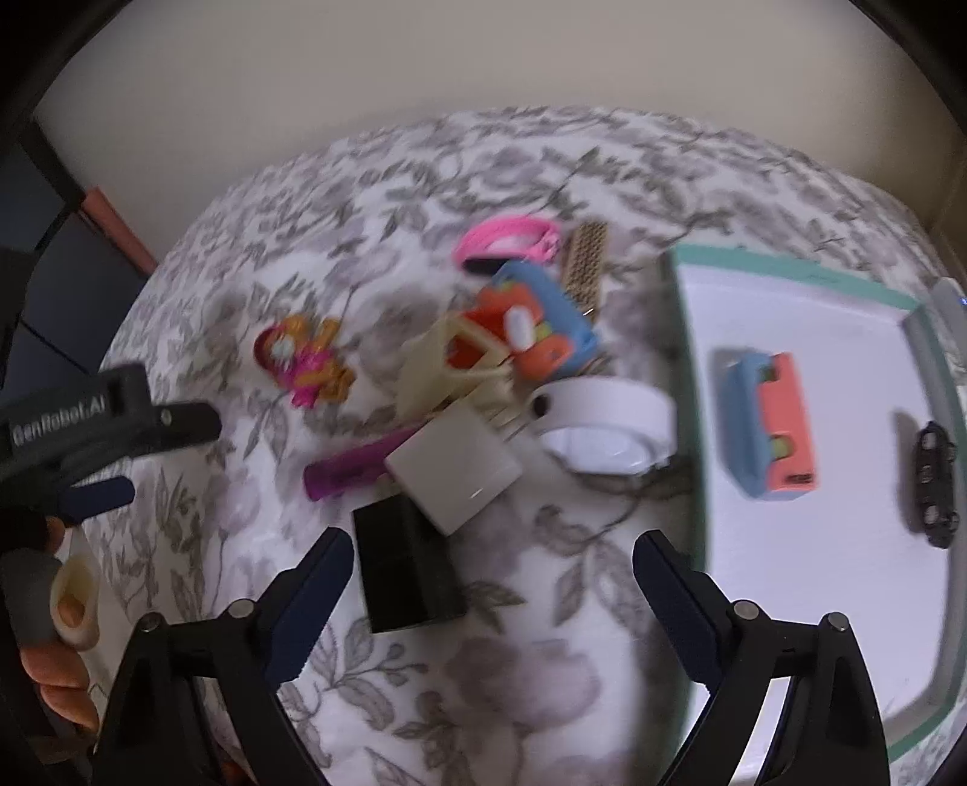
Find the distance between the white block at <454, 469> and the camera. 14.6 centimeters.
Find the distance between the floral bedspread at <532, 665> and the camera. 13.4 centimeters.
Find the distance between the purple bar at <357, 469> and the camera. 17.6 centimeters.
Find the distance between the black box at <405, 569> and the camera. 12.3 centimeters.
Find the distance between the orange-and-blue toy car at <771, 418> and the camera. 12.9 centimeters.
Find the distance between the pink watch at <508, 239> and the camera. 23.1 centimeters.
